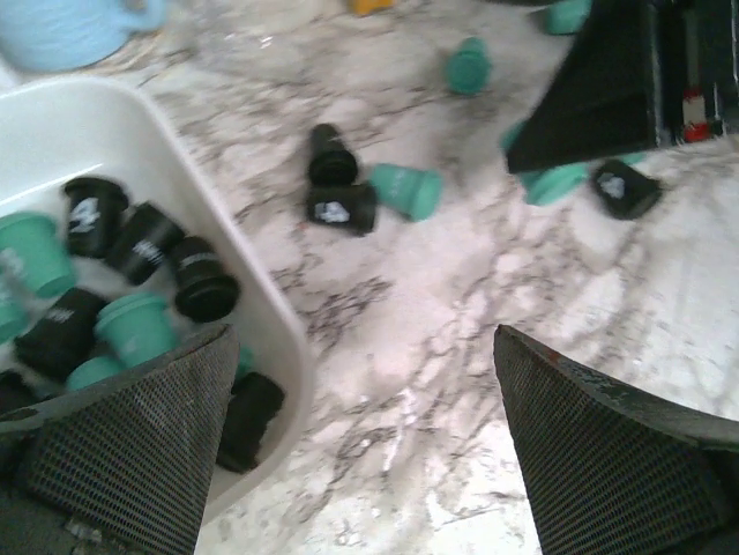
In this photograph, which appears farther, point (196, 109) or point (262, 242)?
point (196, 109)

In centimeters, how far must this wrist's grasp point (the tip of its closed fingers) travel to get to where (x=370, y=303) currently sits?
13.3

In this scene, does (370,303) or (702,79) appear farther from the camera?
(370,303)

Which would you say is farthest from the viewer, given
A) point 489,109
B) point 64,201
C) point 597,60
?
point 489,109

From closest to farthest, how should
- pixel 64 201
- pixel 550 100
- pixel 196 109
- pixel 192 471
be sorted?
pixel 192 471 → pixel 550 100 → pixel 64 201 → pixel 196 109

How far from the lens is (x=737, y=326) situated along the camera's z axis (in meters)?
0.309

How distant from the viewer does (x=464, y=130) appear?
0.356m

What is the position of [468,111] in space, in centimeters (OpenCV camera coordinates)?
(8.0, -13.6, 36.5)

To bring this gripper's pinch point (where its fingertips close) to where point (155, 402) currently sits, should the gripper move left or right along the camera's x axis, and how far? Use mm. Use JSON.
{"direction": "left", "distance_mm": 38}

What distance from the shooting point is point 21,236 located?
0.773ft

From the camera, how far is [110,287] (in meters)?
0.262

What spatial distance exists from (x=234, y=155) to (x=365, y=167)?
0.093m

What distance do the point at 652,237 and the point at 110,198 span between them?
0.369 meters

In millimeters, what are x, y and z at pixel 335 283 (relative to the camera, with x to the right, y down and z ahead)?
(-21, 3, 285)

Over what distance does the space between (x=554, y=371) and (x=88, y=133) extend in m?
0.295

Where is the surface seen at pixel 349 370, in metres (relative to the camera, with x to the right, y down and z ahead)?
(-0.012, 0.053, 0.262)

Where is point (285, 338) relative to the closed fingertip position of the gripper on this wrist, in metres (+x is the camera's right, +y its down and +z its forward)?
(-0.034, 0.011, 0.070)

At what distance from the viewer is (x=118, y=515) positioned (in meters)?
0.080

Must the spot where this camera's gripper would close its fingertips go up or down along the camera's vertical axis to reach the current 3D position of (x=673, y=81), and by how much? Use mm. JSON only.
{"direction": "up", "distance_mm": 93}

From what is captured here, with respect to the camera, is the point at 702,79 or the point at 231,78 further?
the point at 231,78

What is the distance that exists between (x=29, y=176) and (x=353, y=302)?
0.699ft

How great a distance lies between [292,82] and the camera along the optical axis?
354mm

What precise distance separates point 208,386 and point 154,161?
22.3 cm

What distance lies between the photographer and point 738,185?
0.368 meters

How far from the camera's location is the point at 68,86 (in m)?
0.249

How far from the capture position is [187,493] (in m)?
0.110

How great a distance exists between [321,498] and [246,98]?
0.925ft
